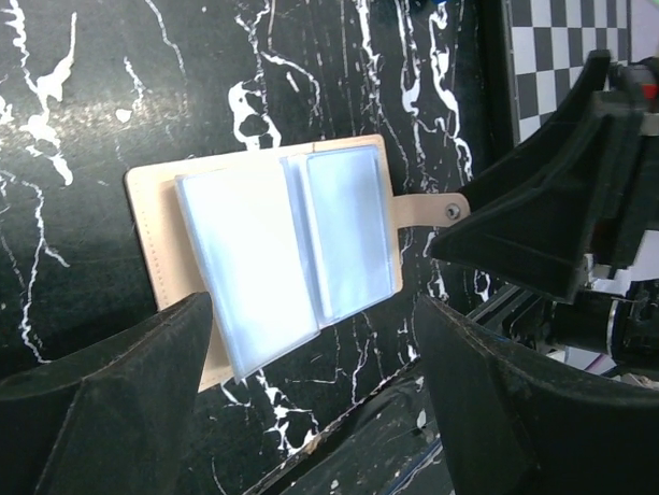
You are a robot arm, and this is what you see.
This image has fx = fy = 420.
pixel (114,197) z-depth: 6.7 inches
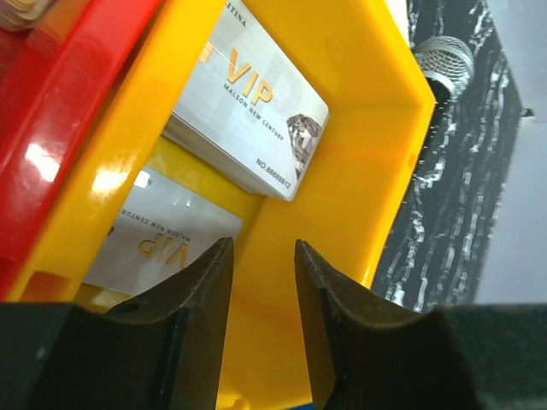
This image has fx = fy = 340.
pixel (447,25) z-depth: 12.7 inches
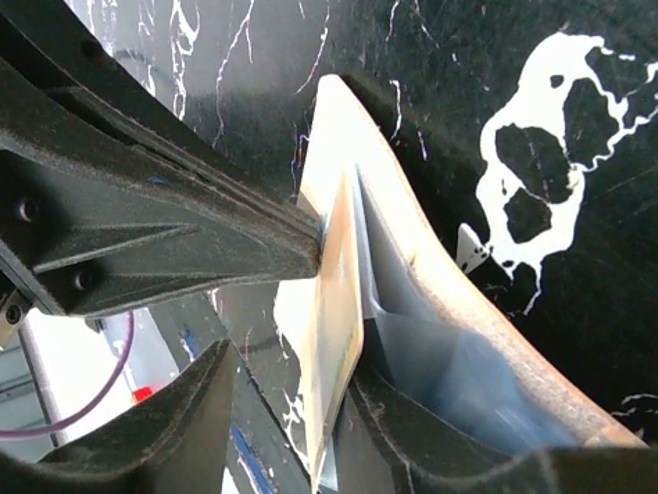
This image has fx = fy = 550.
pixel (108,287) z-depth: 6.5 inches
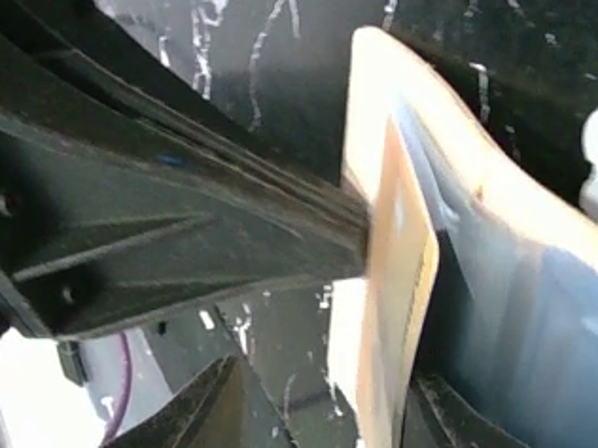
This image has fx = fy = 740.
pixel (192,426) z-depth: 4.0 inches
